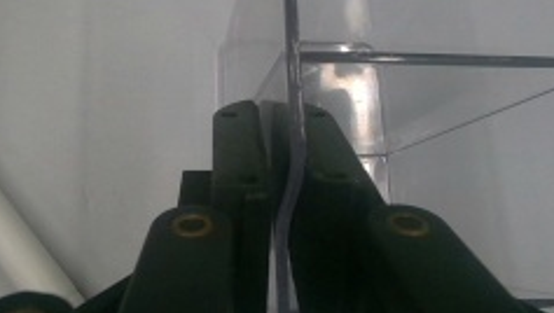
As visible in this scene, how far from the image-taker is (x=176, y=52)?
17.8 centimetres

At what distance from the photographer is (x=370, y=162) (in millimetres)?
189

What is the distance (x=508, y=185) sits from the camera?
0.659ft

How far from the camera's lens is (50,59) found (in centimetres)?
16.7

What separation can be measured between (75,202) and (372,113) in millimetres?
108

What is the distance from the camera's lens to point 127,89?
17.2cm

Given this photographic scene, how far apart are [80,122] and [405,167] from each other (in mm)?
116

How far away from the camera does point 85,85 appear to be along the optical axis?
0.554 feet

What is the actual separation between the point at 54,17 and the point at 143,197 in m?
0.07

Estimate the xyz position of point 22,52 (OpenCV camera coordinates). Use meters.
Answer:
(-0.089, -0.036, 0.165)

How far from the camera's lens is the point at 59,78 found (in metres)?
0.17

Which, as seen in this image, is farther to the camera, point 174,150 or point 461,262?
point 174,150

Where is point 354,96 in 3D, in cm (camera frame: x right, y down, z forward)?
(2.8, -2.2, 18.9)

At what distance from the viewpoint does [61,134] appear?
0.540ft

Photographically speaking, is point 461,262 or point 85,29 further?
point 85,29

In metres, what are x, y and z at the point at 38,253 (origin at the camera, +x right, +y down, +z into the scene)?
(-0.075, 0.031, 0.155)

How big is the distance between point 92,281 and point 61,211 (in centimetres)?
2.5

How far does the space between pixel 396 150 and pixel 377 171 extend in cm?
1.0

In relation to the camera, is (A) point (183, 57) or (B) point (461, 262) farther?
(A) point (183, 57)

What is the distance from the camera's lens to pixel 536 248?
0.20 meters
